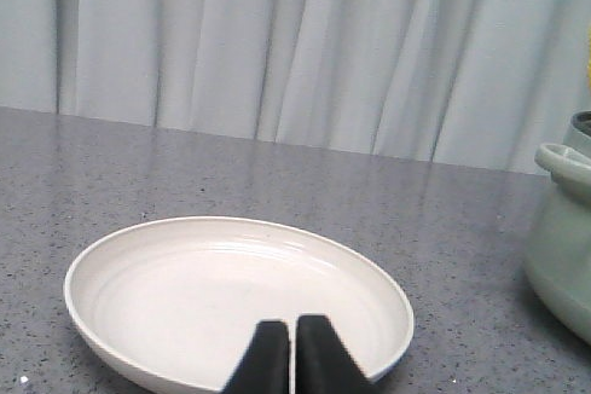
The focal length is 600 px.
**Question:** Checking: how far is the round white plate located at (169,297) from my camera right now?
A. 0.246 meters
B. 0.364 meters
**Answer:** B

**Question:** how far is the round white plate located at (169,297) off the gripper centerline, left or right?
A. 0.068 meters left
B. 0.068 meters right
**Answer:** A

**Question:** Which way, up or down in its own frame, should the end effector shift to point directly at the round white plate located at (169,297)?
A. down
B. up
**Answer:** A

